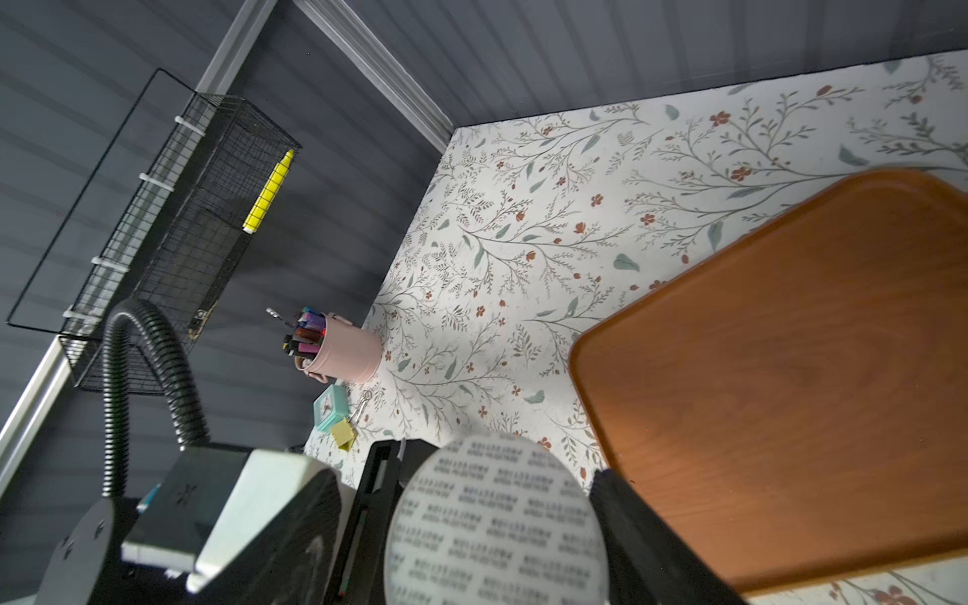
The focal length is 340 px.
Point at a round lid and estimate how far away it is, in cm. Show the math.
Location: (497, 512)
Opposite edges: (392, 517), (596, 517)
Size in the image = 596 - 392 = 204 px
Real size ≈ 4.5 cm
Depth = focal length × real size / size in the image = 340 × 4.5 / 204 = 7.5 cm
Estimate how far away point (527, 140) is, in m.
0.569
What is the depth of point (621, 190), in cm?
42.1
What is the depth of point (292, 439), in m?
0.715
